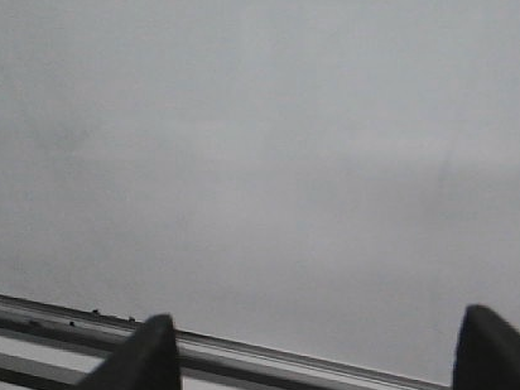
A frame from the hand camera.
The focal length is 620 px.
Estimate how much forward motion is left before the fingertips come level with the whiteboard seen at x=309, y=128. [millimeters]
Estimated 158 mm.

